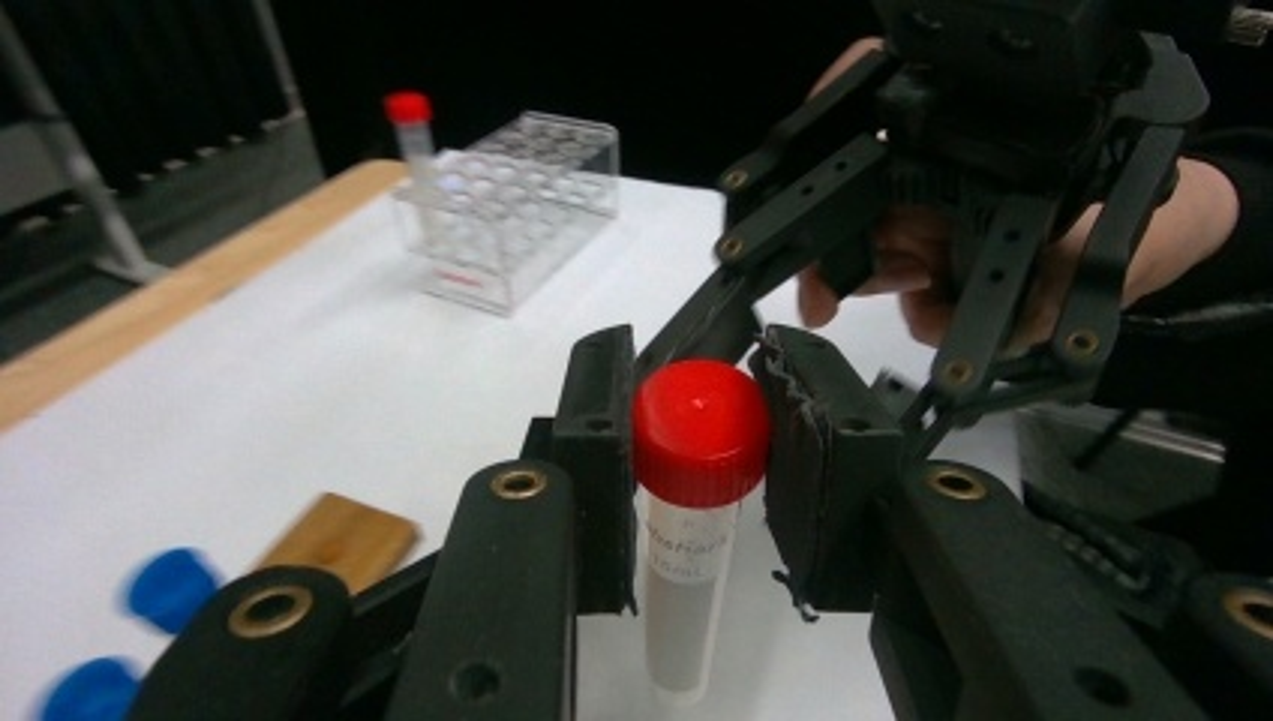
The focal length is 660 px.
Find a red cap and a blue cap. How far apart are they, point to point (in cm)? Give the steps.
Red cap: pixel (701, 413), depth ≈ 8.5 cm
Blue cap: pixel (175, 584), depth ≈ 14.0 cm
Gap across the image ≈ 11.6 cm
Depth gap = 14.0 - 8.5 = 5.5 cm
Distance = √(gap across the image² + depth gap²) = √(11.6² + 5.5²) = 12.8 cm
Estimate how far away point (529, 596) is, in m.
0.055
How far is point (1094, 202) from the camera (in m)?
0.151
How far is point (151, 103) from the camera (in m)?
1.969
